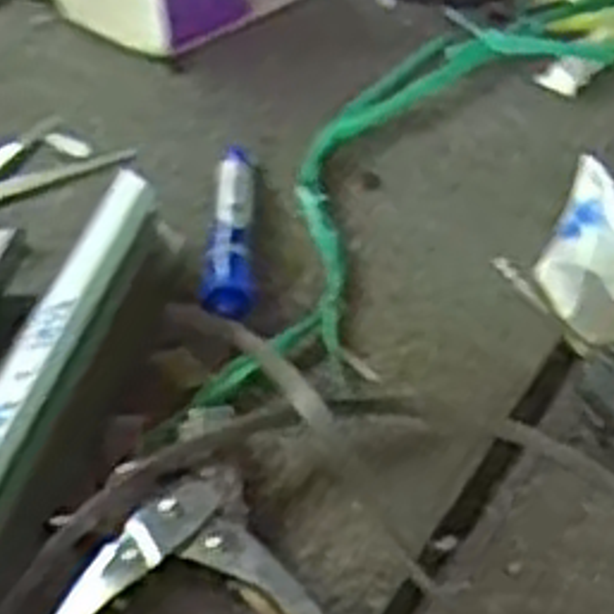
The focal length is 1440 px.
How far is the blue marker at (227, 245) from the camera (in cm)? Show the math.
Edge pixels: (242, 149), (223, 317)
Actual span across the line of sight ≈ 7.6 cm
Apparent span = √((242 - 223)² + (317 - 149)²) = 169 px
Depth = focal length · actual span / apparent span = 1440 · 7.6 / 169 = 64.8 cm
